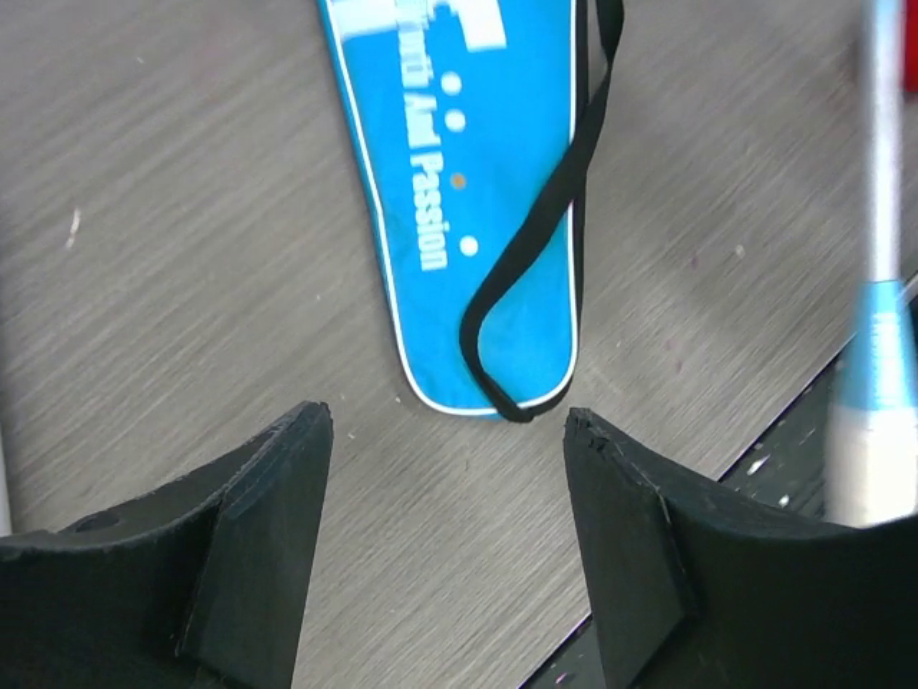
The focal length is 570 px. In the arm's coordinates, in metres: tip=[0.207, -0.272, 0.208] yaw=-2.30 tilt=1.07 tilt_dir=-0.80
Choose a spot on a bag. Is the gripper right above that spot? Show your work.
Bag: pixel (476, 121)
Spot straight below the gripper: (411, 437)
Gap right in the picture ≈ 0.033 m
Gap up in the picture ≈ 0.182 m
Picture right, in the arm's axes = (cos(yaw), sin(yaw)) = (cos(-2.30), sin(-2.30)) = (-0.666, -0.746)
Picture up, in the arm's axes = (-sin(yaw), cos(yaw)) = (0.746, -0.666)
Move = gap right * picture right + gap up * picture up = 0.033 * (-0.666, -0.746) + 0.182 * (0.746, -0.666) = (0.114, -0.146) m
Target = tip + move = (0.207, -0.272) + (0.114, -0.146) = (0.321, -0.418) m
Length of the move = sqrt(0.114^2 + (-0.146)^2) = 0.185 m
Lined up (within 0.02 m)? 0.185 >= 0.02, so no
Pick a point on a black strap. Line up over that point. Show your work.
Black strap: pixel (565, 185)
Spot straight below the gripper: (411, 437)
Gap right in the picture ≈ 0.085 m
Gap up in the picture ≈ 0.143 m
Picture right, in the arm's axes = (cos(yaw), sin(yaw)) = (cos(-2.30), sin(-2.30)) = (-0.666, -0.746)
Picture up, in the arm's axes = (-sin(yaw), cos(yaw)) = (0.746, -0.666)
Move = gap right * picture right + gap up * picture up = 0.085 * (-0.666, -0.746) + 0.143 * (0.746, -0.666) = (0.050, -0.159) m
Target = tip + move = (0.207, -0.272) + (0.050, -0.159) = (0.257, -0.431) m
Length of the move = sqrt(0.050^2 + (-0.159)^2) = 0.167 m
Lined up to begin with (within 0.02 m)? 0.167 >= 0.02, so no
